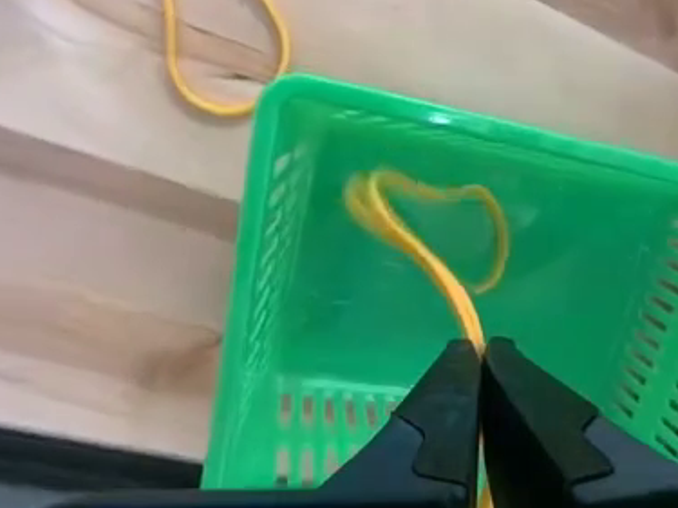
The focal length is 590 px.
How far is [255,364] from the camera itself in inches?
6.57

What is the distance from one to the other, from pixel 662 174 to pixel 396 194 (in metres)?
0.08

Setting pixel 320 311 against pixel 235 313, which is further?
pixel 320 311

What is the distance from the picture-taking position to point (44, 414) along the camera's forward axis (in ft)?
0.67

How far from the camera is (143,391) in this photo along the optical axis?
0.20 m

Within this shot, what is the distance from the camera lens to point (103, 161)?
17.9cm

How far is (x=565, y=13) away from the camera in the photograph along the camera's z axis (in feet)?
0.56

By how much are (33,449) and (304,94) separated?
0.16 m

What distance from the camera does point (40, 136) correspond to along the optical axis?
0.575 ft

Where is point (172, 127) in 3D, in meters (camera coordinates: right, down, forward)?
(-0.046, -0.036, 0.176)

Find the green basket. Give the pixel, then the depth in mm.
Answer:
(565,301), 200 mm

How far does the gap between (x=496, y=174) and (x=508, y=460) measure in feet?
0.40

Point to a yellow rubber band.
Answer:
(456,293)

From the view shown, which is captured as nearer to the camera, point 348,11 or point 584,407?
point 584,407

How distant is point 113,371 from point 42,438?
3.4 cm

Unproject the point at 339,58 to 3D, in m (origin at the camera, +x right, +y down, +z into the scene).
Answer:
(0.001, -0.056, 0.172)

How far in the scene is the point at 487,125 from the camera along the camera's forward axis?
0.404 feet

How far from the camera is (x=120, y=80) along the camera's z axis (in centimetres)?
17.1

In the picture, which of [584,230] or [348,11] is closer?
[348,11]
